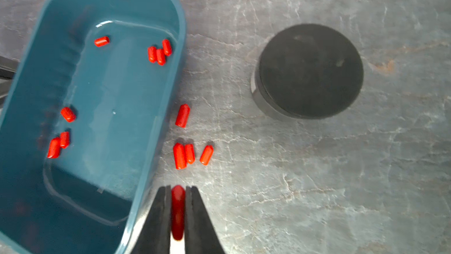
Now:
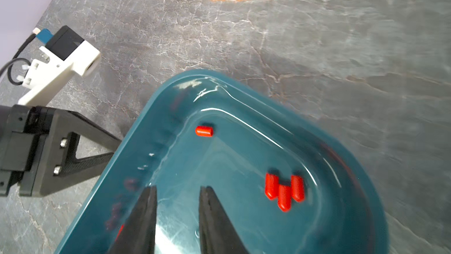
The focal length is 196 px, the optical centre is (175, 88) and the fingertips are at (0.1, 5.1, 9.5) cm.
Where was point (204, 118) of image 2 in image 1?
[100, 32]
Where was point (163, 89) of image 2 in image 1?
[49, 3]
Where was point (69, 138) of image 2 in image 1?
out of view
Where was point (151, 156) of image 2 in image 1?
[62, 75]
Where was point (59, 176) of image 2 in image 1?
out of view
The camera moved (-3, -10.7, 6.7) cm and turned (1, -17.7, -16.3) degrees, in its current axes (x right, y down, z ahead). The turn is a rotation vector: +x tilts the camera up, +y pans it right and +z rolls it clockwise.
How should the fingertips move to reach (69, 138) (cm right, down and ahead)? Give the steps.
Same point in image 1: out of view, so can't triangulate
Estimated depth: about 17.4 cm
Right of the camera: about -9.5 cm
Down from the camera: about 4.1 cm
Offset = (right, down, depth) - fingertips = (-9.5, 4.1, 17.4) - (0.1, 5.1, 9.5) = (-9.6, -1.0, 7.9) cm
Is that point where the fingertips would close? no
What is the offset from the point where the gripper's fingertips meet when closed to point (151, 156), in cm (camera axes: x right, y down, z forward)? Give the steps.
Same point in image 1: (62, 75)
Lens distortion: small
Corrected for the turn = (62, 75) rotated by (-1, 17.7, 16.3) degrees = (138, 60)
Disparity in y = 60 - 156 = -96 px
Pixels from centre = 60 - 88 = -28 px
Depth = (focal length * move down - pixels from centre * move ahead) / disparity = (196 * (-10.7) - (-28) * 6.7) / (-96) = (-2097.2 - (-187.6)) / (-96) = -1909.6 / (-96) = 19.9 cm
Right of the camera: about -2.4 cm
Down from the camera: about 6.4 cm
Offset = (right, down, depth) - fingertips = (-2.4, 6.4, 19.9) - (0.1, 5.1, 9.5) = (-2.5, 1.3, 10.4) cm
Is that point where the fingertips would close? no
